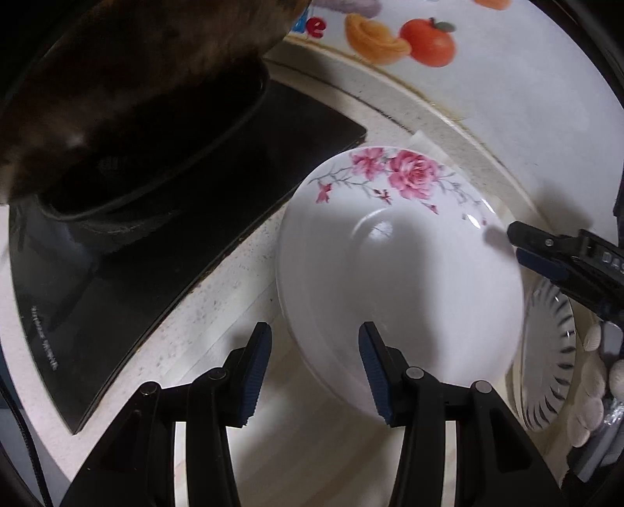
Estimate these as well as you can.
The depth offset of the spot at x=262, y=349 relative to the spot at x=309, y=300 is -3 centimeters.
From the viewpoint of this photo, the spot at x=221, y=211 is 18 centimeters away.
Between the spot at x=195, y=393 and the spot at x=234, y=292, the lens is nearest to the spot at x=195, y=393.
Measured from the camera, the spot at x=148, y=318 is 14 centimeters away.
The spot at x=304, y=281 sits 13 centimeters from the camera.
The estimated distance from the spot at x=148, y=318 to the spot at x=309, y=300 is 12 centimeters.
